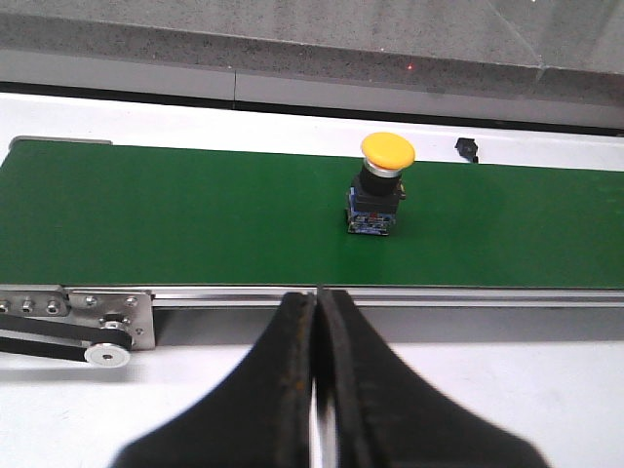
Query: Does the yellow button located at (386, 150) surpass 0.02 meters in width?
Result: Yes.
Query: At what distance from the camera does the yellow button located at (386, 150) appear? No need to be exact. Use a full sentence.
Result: Relative to the camera, the yellow button located at (386, 150) sits at a depth of 32 centimeters.
